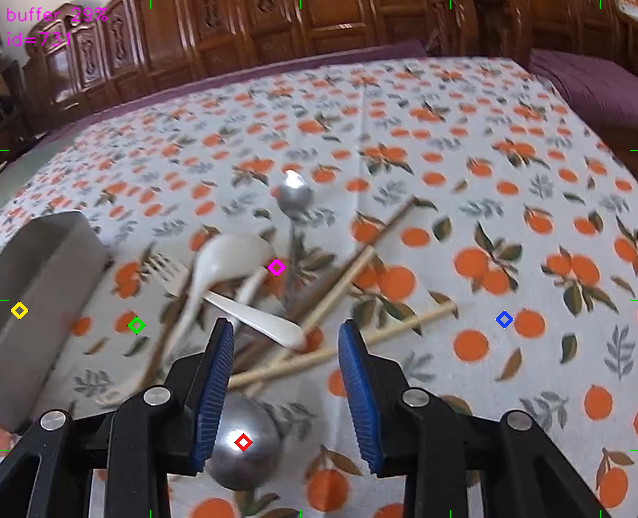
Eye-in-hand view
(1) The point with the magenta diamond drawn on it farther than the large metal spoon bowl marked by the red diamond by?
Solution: Looks like 0.088 m.
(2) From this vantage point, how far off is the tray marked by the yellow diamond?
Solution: The camera is 0.186 m from the tray marked by the yellow diamond.
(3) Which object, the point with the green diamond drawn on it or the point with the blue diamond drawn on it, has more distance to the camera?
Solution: The point with the green diamond drawn on it is the more distant one.
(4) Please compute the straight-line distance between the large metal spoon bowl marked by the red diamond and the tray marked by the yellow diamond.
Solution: 0.188 m
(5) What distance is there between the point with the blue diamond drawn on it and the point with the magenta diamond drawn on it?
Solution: That's roughly 0.159 m.
